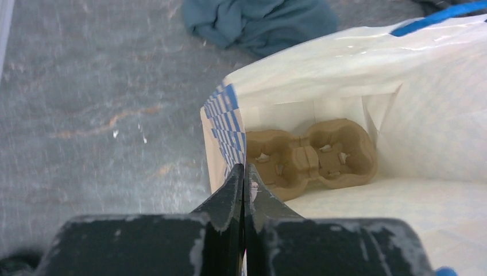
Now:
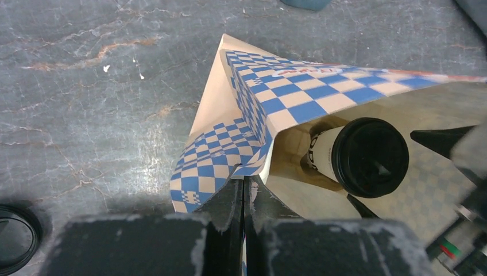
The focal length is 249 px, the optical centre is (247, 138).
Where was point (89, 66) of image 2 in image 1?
[101, 133]
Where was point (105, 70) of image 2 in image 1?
[115, 136]
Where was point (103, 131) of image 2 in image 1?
[109, 189]
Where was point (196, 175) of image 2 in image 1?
hidden
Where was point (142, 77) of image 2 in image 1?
[145, 141]
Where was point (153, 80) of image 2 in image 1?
[154, 143]
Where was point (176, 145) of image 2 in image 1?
[172, 202]
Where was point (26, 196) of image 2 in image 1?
[41, 248]
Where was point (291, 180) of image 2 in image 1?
hidden
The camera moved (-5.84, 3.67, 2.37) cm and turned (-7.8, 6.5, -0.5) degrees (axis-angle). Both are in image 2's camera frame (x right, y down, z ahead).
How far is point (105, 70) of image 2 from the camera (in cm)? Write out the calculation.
In image 1: (115, 136)
Lens distortion: small
With the camera's turn undone = (115, 136) rotated by (7.8, -6.5, 0.5) degrees = (75, 99)
Shift in x = 75 − 105 = -30 px
Pixels from centre = 75 − 247 = -172 px
Depth = (focal length × move right − pixels from centre × move ahead) / shift = (249 × (-5.84) − (-172) × 2.37) / (-30) = (-1454.16 − (-407.64)) / (-30) = -1046.52 / (-30) = 34.9 cm
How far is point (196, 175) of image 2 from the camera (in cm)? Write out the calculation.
In image 1: hidden, so can't triangulate
Estimated depth ≈ 20.4 cm
